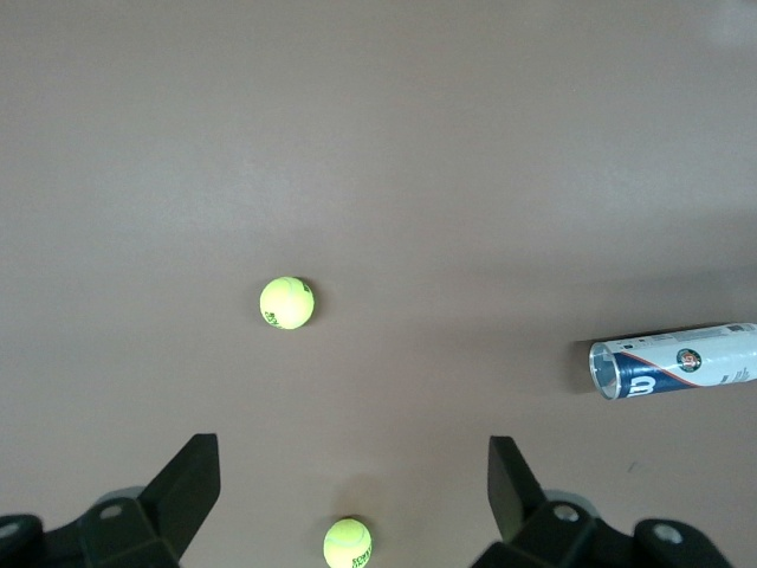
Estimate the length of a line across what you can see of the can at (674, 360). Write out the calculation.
Physical size ≈ 7.3 cm
Opposite edges: (670, 332), (678, 389)
Size in the image = √((678 − 670)² + (389 − 332)²) = 58 px
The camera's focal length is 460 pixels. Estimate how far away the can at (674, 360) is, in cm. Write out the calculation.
Distance = focal length × physical size ÷ size in the image = 460 × 7.3 ÷ 58 = 57.9 cm
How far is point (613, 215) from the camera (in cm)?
61.2
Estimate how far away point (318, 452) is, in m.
0.661
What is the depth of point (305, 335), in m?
0.637
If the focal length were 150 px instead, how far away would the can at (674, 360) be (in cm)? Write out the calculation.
Distance = focal length × physical size ÷ size in the image = 150 × 7.3 ÷ 58 = 18.9 cm
